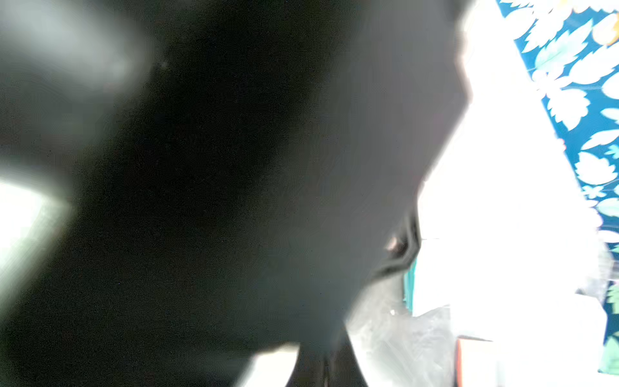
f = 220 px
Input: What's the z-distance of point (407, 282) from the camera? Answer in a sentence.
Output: Looking through the camera, point (407, 282) is about 252 mm away.
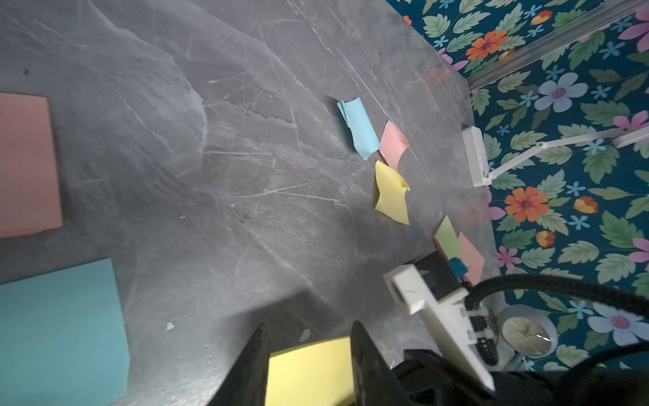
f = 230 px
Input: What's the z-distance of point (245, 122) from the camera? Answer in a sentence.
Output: Looking through the camera, point (245, 122) is about 219 mm away.
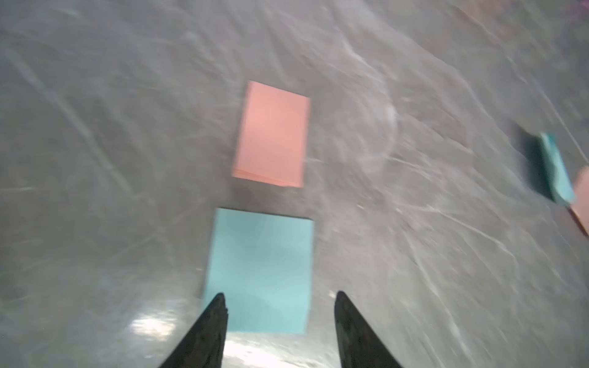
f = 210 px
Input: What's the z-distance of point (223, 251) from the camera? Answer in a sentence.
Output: Looking through the camera, point (223, 251) is about 147 mm away.
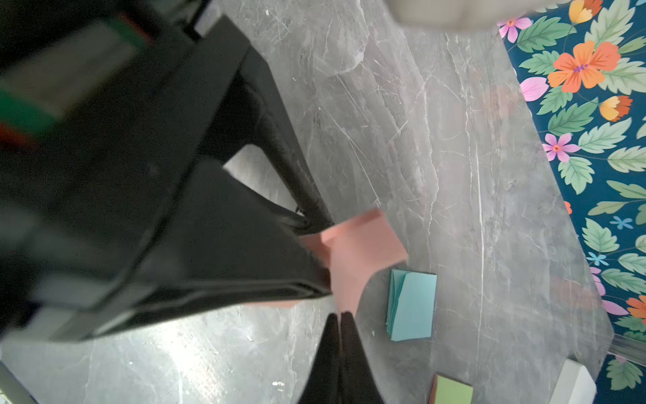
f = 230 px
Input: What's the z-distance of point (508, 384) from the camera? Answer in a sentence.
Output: Looking through the camera, point (508, 384) is about 365 mm away.
